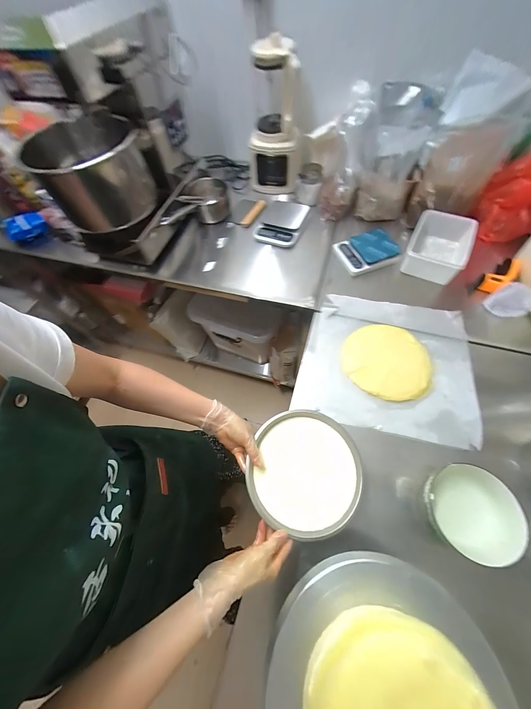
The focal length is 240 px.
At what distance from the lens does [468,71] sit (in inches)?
24.88

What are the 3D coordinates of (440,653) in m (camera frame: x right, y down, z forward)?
(0.190, 0.324, 0.263)

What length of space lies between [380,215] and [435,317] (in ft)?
1.419

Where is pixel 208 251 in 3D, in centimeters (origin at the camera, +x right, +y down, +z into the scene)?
(-21.2, -38.5, 90.3)

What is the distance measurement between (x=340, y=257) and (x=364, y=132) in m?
0.343

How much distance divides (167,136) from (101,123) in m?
0.225

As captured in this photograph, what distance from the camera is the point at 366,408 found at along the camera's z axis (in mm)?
563

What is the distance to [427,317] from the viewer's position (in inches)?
25.69

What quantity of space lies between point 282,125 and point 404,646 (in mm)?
1241

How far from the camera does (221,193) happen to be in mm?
948

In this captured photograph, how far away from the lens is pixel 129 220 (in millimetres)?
713

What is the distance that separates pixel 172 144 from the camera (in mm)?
826

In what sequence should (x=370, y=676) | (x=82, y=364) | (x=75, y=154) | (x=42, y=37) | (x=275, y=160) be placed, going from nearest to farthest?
(x=370, y=676), (x=82, y=364), (x=42, y=37), (x=75, y=154), (x=275, y=160)

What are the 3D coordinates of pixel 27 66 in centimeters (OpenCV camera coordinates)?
(-50.5, -61.0, 51.4)

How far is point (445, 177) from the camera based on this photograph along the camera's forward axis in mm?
696

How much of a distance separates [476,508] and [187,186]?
4.226 feet

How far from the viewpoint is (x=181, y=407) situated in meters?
0.452

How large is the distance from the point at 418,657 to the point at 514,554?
26.4 centimetres

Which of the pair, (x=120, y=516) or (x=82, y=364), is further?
(x=82, y=364)

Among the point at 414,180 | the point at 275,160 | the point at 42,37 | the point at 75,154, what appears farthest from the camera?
the point at 275,160

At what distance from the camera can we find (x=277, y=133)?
0.837 meters

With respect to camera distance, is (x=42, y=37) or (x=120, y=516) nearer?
(x=120, y=516)

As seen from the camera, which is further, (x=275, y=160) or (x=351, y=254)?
(x=275, y=160)
